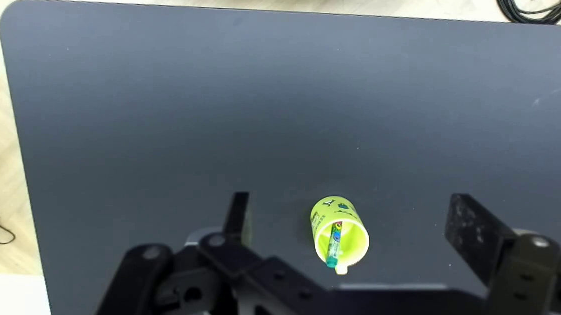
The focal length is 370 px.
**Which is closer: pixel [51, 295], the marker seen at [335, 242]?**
The marker seen at [335, 242]

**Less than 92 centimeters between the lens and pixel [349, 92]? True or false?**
True

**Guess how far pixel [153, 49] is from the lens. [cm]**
Roughly 58.3 centimeters

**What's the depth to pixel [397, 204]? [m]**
Roughly 0.670 meters

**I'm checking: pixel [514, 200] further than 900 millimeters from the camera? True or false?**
False

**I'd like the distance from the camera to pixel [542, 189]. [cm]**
Roughly 66.8 centimeters

